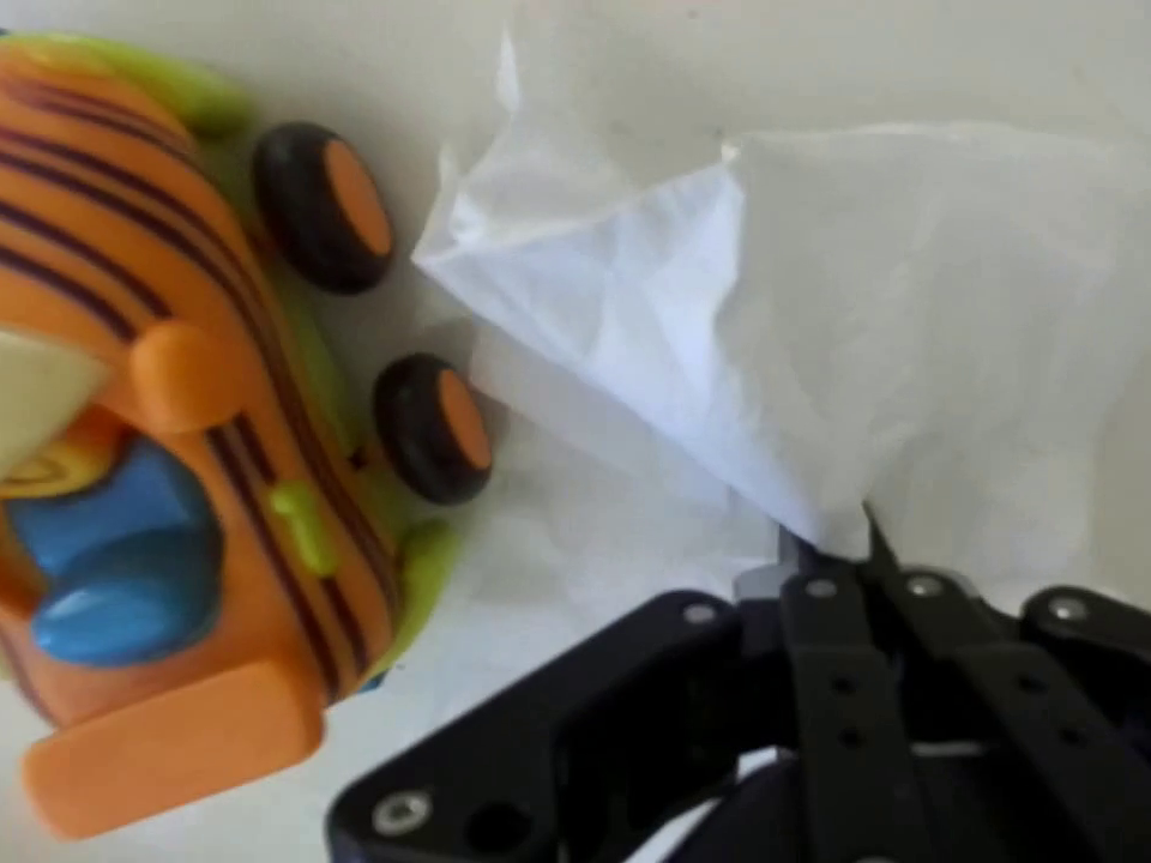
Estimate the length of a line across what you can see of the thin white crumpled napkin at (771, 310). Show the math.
Physical size ≈ 13.5 cm
Endpoints: (420, 243), (1126, 379)
Size in the image = √((1126 - 420)² + (379 - 243)²) = 719 px
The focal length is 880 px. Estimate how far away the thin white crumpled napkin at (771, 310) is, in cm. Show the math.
Depth = focal length · physical size / size in the image = 880 · 13.5 / 719 = 16.5 cm
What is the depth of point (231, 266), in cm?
13.3
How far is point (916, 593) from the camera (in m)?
0.127
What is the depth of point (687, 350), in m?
0.142
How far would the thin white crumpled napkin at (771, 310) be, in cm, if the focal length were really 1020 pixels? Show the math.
Depth = focal length · physical size / size in the image = 1020 · 13.5 / 719 = 19.2 cm
